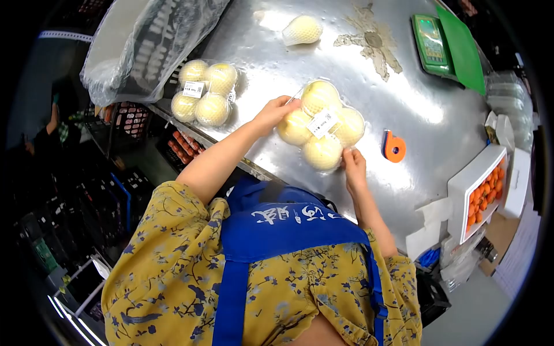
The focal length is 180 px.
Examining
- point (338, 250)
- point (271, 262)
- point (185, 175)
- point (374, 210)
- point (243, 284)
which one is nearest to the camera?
point (243, 284)

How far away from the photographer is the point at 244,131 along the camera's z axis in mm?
347

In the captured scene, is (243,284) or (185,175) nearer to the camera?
(243,284)

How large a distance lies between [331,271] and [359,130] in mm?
310

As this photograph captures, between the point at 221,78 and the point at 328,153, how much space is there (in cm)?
32.1

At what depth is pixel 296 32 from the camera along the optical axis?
13.44 inches

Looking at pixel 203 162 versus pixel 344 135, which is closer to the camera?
pixel 203 162

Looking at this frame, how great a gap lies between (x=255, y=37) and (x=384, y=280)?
0.656 m

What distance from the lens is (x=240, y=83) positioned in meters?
0.463

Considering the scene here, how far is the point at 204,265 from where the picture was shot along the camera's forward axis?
17.0 cm

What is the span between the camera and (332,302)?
15.7cm

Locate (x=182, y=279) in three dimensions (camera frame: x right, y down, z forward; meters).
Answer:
(-0.089, 0.105, 0.132)

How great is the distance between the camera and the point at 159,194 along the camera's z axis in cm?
21.2

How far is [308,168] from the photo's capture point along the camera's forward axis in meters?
0.506

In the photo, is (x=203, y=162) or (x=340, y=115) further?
(x=340, y=115)

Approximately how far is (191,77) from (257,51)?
201mm

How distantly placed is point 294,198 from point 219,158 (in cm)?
16.8

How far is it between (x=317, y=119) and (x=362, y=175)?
0.166 m

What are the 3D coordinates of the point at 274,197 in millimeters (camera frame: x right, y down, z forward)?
(1, 52, 358)

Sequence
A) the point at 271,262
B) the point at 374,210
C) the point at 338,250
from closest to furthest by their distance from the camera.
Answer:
the point at 271,262 → the point at 338,250 → the point at 374,210

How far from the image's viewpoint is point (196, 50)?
439 mm

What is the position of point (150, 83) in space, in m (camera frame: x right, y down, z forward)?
(-0.310, -0.221, 0.324)

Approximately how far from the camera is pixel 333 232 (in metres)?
0.215
